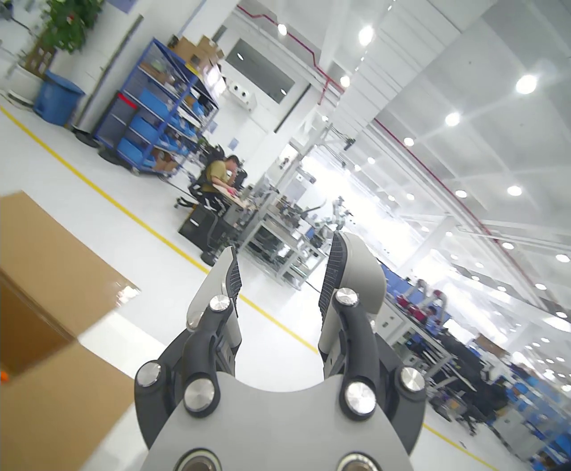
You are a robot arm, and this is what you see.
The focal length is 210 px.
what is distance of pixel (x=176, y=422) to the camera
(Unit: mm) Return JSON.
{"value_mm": 54}
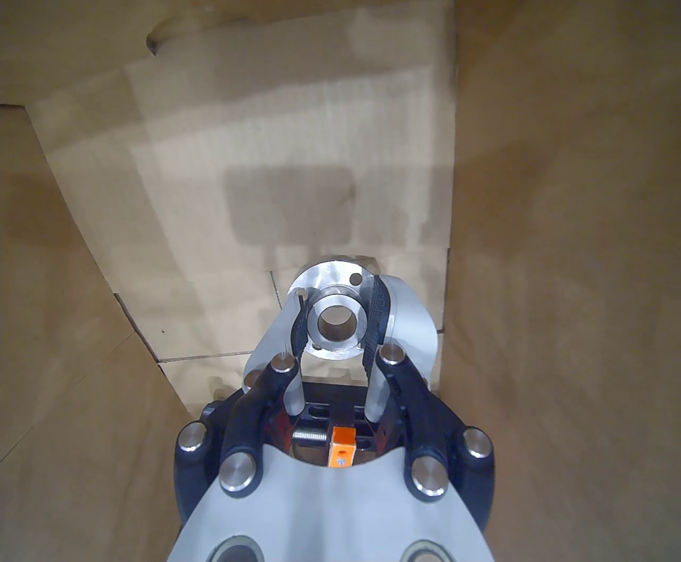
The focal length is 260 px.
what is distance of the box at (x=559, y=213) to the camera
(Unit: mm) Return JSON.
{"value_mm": 71}
